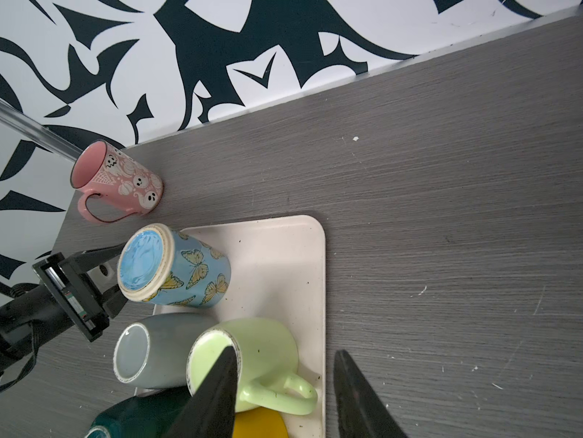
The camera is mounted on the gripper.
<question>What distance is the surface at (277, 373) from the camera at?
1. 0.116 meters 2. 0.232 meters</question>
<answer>2</answer>
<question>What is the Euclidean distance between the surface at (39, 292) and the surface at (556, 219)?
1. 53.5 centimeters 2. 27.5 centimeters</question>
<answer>1</answer>
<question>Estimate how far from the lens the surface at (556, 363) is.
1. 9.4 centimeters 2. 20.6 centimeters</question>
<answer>2</answer>
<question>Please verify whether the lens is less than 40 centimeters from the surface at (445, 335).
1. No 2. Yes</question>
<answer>2</answer>
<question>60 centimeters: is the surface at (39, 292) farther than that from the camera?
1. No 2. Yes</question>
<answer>1</answer>
